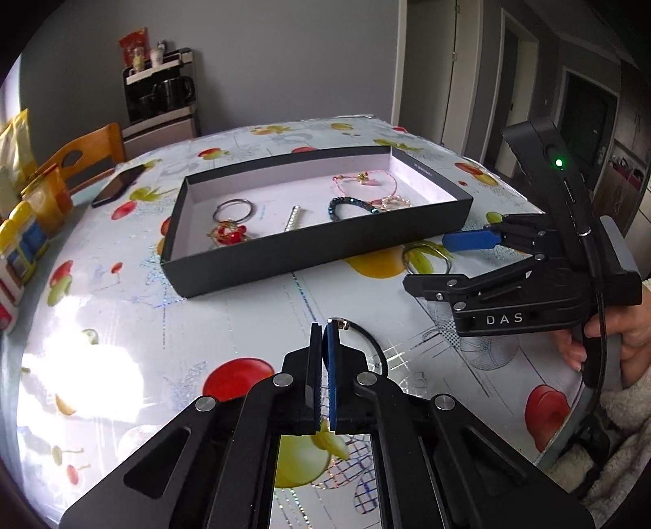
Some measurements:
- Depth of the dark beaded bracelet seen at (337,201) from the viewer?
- 271 millimeters.
